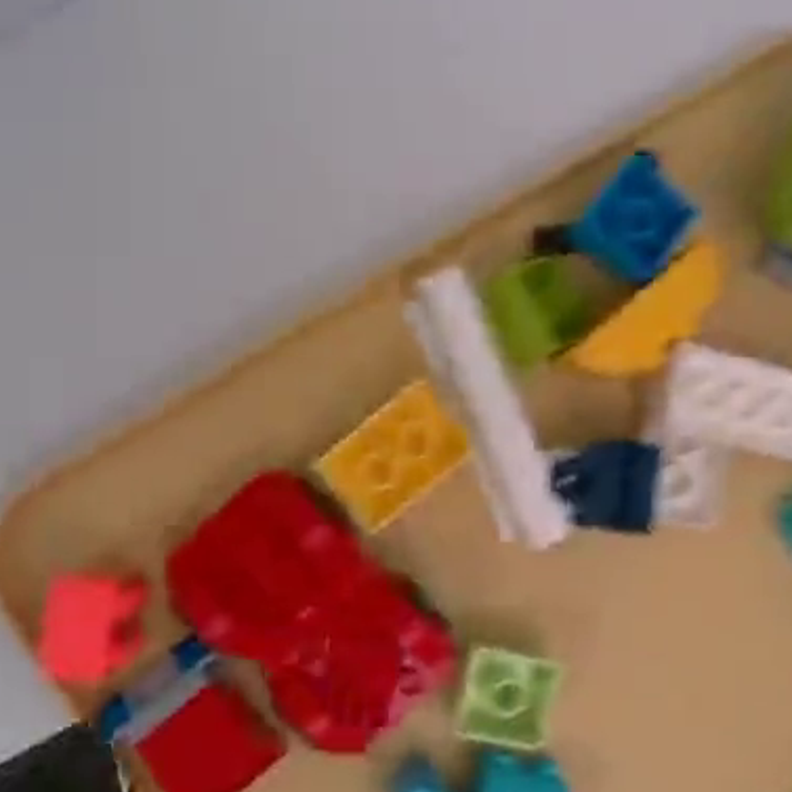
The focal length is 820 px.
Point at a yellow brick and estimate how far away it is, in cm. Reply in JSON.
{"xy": [393, 456], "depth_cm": 28.3}
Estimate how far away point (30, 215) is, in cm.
28.9
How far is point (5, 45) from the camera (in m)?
0.287
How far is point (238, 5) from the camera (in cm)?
29.8
